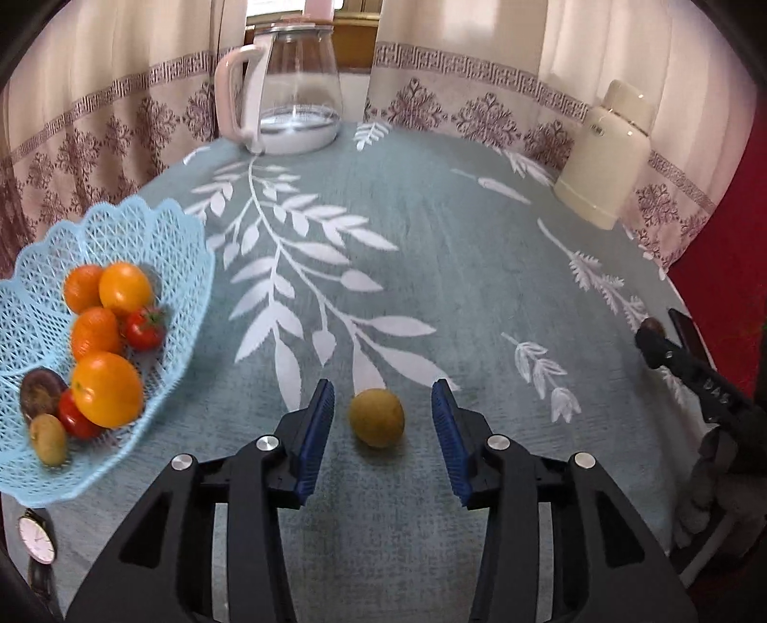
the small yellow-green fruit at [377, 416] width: 24 millimetres
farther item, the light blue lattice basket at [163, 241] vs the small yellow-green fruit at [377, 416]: the light blue lattice basket
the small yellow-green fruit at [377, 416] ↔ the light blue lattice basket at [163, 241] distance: 180 millimetres
